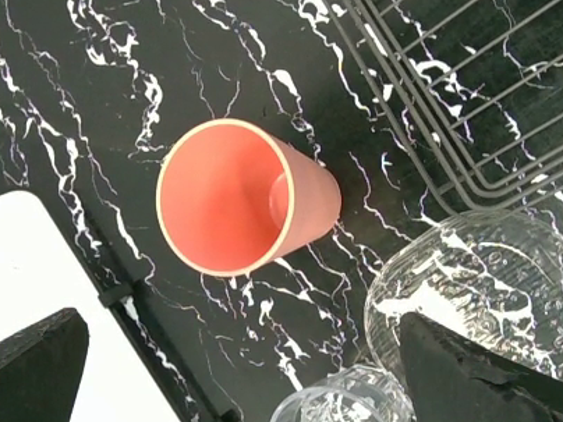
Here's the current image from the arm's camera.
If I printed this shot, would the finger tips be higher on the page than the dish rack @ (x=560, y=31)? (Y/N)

N

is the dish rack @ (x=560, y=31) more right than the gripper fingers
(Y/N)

Y

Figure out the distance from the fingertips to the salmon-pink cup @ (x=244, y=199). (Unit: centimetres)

25.6

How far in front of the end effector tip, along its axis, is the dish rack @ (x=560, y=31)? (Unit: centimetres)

23.6

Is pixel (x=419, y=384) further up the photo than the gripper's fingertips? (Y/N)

N

